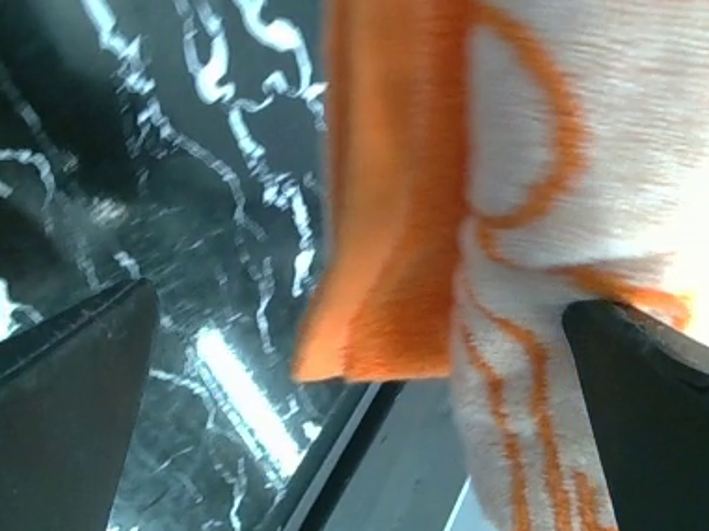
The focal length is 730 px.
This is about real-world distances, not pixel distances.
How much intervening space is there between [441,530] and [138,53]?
0.364 m

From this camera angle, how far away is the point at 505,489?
0.557 ft

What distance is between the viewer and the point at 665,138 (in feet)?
0.355

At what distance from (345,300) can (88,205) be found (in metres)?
0.117

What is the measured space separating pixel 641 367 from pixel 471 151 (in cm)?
4.9

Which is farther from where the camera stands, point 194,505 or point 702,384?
point 194,505

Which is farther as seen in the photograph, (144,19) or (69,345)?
(144,19)

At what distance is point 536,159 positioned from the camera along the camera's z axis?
120mm

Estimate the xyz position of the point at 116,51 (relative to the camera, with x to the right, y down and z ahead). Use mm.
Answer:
(-83, -75, 249)

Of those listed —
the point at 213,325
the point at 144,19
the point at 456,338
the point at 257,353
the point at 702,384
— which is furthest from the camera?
the point at 257,353

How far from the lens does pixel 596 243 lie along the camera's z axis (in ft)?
0.405

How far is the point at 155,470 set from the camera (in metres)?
0.286

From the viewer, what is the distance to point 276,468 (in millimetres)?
346

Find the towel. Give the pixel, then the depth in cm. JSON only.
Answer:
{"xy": [611, 38], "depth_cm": 10.4}

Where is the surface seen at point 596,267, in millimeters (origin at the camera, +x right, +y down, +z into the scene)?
(43, 0, 128)

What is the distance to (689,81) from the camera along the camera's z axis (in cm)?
10.2

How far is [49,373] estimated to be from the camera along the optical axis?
0.104 meters

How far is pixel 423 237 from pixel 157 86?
0.152 m
